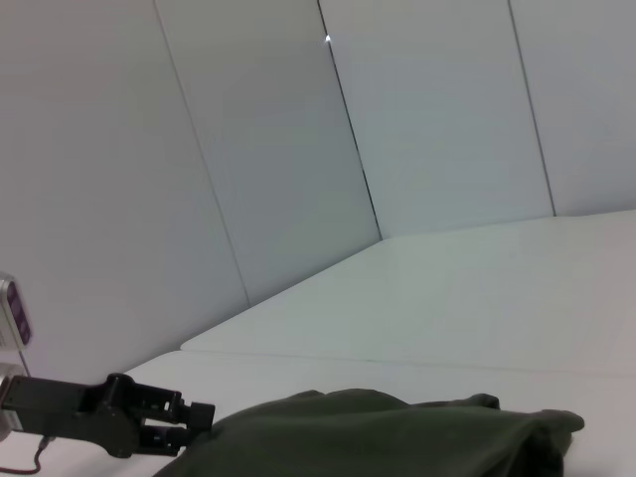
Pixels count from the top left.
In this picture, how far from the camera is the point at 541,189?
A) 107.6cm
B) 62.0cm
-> A) 107.6cm
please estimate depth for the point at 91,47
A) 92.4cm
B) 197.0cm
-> A) 92.4cm
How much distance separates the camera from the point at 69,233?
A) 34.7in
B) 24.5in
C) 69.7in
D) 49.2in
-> A) 34.7in
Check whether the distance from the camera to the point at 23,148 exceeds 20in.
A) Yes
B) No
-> A) Yes
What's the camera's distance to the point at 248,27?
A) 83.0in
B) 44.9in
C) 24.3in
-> B) 44.9in
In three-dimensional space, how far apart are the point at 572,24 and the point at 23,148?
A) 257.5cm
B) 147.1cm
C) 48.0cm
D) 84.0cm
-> D) 84.0cm
